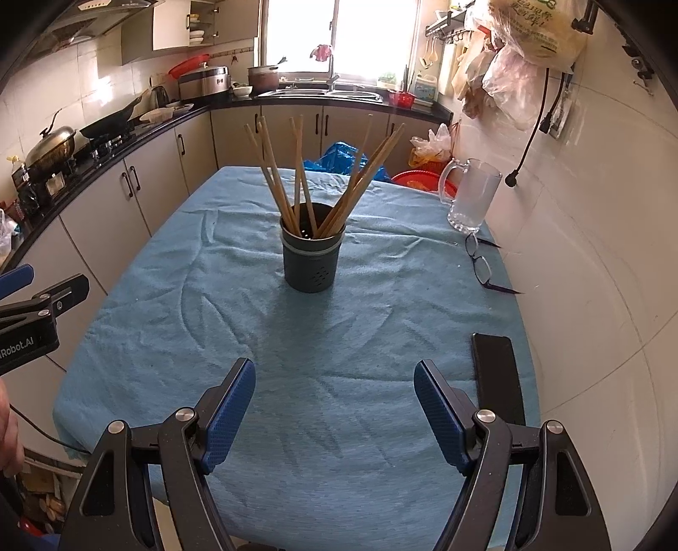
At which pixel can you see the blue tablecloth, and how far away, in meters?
(339, 331), 0.331 meters

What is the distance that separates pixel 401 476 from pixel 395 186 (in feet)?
1.976

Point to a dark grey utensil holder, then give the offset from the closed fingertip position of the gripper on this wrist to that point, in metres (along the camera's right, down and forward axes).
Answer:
(312, 262), offset (-0.028, -0.074, 0.187)

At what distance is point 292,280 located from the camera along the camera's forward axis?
35.7 centimetres

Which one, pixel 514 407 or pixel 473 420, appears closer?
pixel 473 420

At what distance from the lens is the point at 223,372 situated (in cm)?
27.8

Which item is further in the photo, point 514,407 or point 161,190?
point 161,190

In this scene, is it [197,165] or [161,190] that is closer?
[161,190]

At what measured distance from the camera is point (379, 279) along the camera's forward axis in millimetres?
394

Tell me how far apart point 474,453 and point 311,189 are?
0.574 meters

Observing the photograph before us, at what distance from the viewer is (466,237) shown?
491 mm

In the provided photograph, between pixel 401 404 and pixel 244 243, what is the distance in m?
0.345

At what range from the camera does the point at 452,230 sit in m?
0.497

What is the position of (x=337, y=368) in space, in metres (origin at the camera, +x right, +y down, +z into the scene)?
(0.003, 0.088, 0.298)

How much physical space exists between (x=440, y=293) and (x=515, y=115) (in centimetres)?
54.8

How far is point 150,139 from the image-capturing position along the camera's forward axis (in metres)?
0.825

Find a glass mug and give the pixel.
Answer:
(470, 198)

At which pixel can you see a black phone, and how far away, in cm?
(498,373), 29.4 cm

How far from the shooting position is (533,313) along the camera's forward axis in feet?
1.569

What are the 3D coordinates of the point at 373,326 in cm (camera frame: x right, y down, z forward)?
(5.2, 4.3, 34.0)

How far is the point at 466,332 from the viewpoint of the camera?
345 mm
